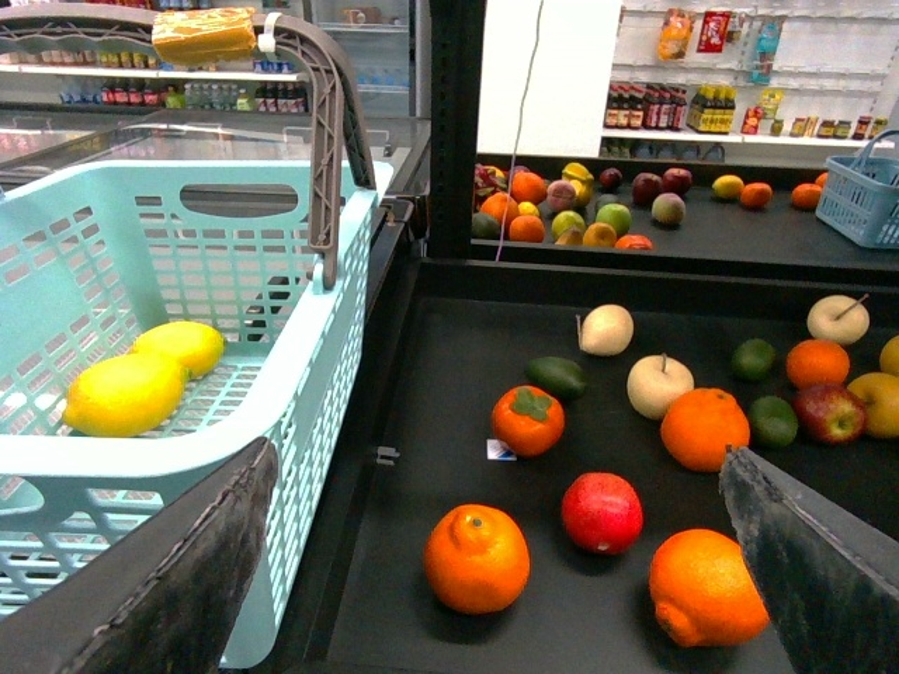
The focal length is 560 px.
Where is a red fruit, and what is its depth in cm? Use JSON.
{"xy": [600, 511], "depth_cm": 53.8}
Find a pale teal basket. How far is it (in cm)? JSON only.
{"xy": [304, 365], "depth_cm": 21.9}
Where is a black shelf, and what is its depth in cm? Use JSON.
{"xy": [423, 421], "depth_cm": 73.2}
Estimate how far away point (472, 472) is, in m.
0.657
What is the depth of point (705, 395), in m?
0.659
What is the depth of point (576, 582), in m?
0.533
